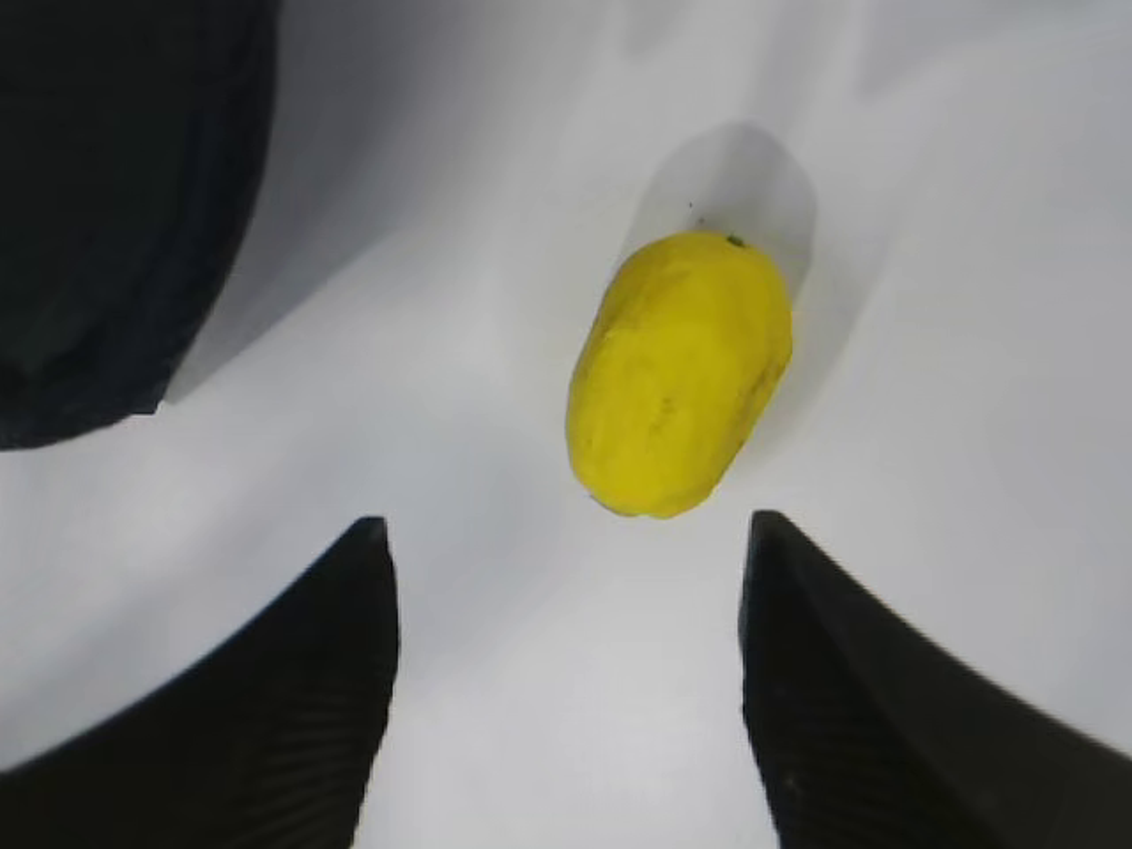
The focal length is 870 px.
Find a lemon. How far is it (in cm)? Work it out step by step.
Position in the image: (685, 354)
Edges: (607, 507), (740, 241)
Size in pixels = √((740 - 607)² + (507 - 241)²) = 297 px
Actual size ≈ 6.5 cm
Depth = focal length · actual size / size in pixels = 870 · 6.5 / 297 = 19.0 cm
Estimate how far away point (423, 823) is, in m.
0.286
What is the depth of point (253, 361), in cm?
26.6
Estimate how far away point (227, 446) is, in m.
0.275
